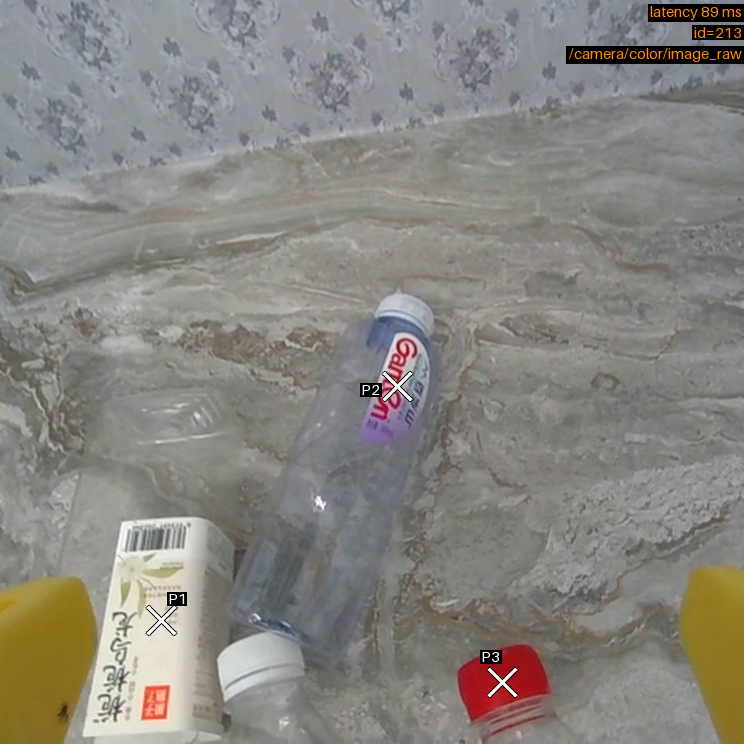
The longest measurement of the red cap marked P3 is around 0.030 meters.
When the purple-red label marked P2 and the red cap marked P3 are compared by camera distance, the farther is the purple-red label.
